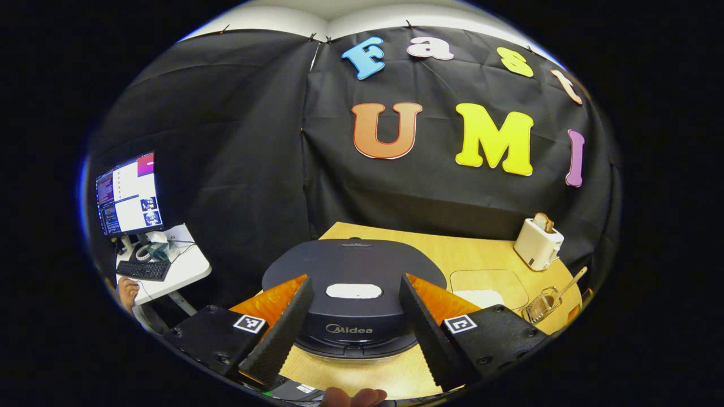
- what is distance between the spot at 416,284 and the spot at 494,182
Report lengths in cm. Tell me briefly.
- The distance is about 62.7 centimetres.
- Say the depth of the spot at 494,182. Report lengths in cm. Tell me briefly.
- Roughly 52.7 centimetres from the viewpoint.
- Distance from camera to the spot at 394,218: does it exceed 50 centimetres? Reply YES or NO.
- YES
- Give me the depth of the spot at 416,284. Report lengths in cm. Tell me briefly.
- 12.6 centimetres from the camera.
